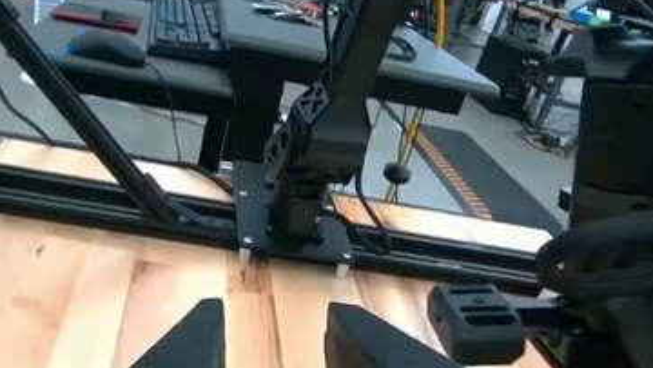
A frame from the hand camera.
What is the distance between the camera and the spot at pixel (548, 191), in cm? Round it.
Roughly 354 centimetres from the viewpoint.

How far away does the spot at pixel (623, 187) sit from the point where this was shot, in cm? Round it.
Depth: 28 centimetres.

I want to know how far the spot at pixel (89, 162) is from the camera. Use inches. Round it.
27 inches, roughly.

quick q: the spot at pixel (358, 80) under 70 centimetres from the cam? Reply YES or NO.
YES

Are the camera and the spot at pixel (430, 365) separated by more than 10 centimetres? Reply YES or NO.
NO

